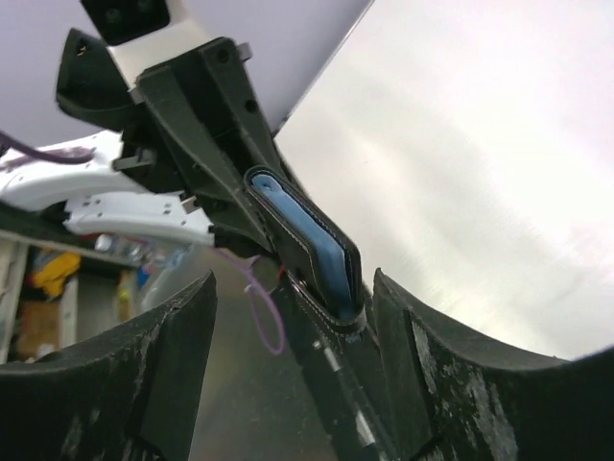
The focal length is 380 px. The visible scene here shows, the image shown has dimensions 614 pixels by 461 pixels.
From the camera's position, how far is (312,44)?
0.731 m

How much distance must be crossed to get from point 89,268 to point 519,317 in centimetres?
283.6

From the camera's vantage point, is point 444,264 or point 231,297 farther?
point 231,297

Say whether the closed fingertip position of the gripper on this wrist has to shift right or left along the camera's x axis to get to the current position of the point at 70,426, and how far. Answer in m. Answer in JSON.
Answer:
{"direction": "left", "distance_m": 0.032}

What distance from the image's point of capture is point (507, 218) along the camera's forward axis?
0.399 m

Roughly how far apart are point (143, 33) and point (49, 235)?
0.396m

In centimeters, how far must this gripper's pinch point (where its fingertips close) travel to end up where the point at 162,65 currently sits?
15.1

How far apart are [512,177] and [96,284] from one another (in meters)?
2.851

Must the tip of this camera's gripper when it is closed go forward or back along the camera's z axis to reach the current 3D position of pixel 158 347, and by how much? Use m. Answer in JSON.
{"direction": "back", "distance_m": 0.060}

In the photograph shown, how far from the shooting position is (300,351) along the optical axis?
557 millimetres

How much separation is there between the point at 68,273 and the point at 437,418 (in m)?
2.806

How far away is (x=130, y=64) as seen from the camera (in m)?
0.217

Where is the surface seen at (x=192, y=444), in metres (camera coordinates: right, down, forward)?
(-0.217, 0.392, 0.692)

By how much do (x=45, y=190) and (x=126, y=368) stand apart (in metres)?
0.433

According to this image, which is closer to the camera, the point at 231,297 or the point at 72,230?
the point at 72,230

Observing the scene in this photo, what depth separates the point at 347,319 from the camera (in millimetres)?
185

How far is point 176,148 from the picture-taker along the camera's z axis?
0.226 m

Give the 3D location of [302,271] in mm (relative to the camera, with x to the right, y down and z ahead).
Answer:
(-3, 18, 179)

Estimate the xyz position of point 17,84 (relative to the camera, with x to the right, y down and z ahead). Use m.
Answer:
(-0.462, -0.235, 0.589)

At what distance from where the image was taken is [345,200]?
0.576 meters

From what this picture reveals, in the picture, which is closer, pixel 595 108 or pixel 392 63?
pixel 595 108

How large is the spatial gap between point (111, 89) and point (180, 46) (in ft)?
0.248

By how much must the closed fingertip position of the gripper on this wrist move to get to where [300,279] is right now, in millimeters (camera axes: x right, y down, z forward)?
(2, 4, 41)

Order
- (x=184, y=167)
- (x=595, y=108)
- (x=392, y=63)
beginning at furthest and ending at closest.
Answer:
(x=392, y=63) > (x=595, y=108) > (x=184, y=167)

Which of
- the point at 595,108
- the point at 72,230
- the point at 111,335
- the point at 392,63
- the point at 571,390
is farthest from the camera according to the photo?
the point at 392,63

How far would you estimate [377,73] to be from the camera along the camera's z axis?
23.65 inches

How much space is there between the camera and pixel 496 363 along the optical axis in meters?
0.062
